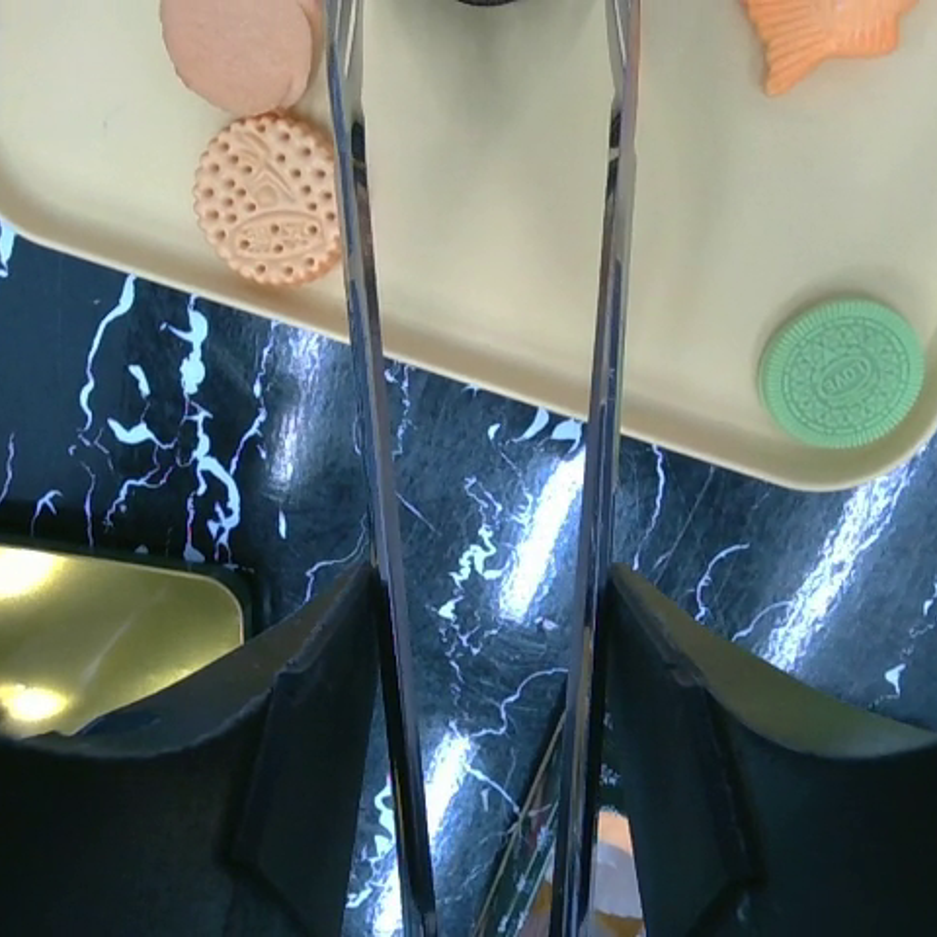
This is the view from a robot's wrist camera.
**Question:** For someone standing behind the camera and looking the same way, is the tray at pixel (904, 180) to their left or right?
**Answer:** right

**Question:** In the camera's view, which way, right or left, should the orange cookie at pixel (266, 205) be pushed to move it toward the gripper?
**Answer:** right

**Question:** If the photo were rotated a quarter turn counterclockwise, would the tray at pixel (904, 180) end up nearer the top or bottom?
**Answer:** top

